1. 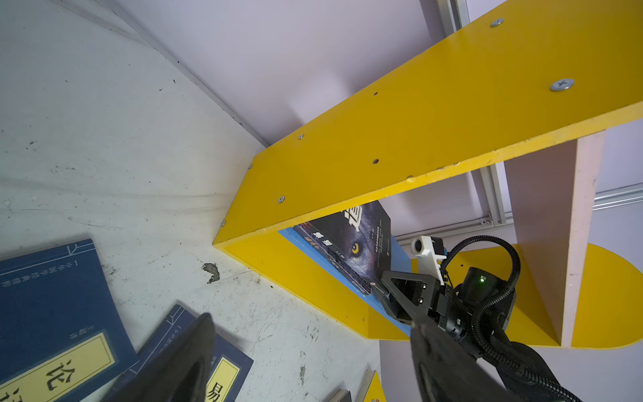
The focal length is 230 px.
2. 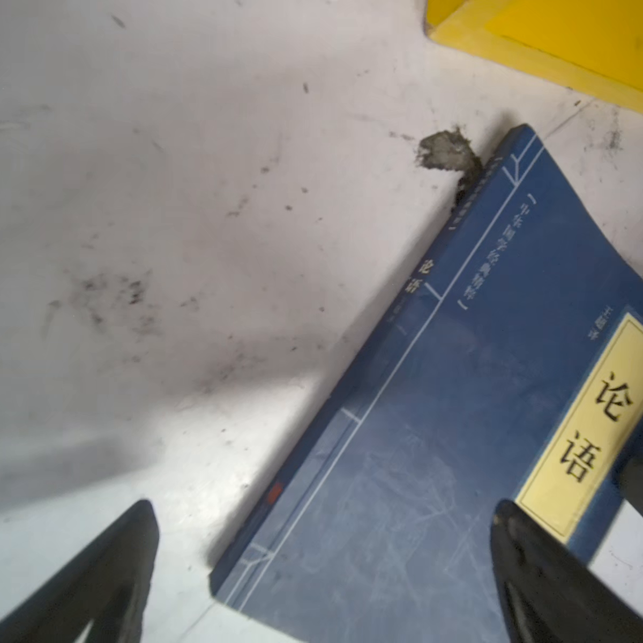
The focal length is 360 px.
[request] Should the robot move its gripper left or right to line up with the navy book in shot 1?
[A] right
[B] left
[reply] B
